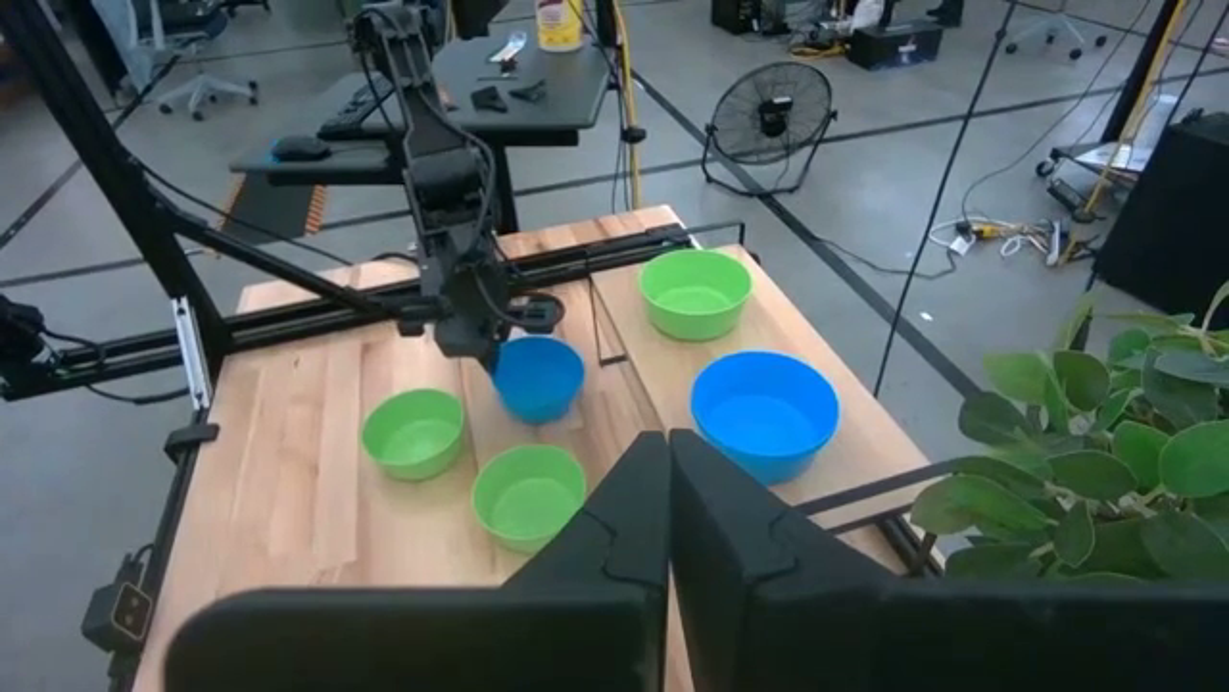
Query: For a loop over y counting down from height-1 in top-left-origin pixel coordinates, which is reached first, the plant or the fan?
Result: The plant.
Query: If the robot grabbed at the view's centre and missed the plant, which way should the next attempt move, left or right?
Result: Right.
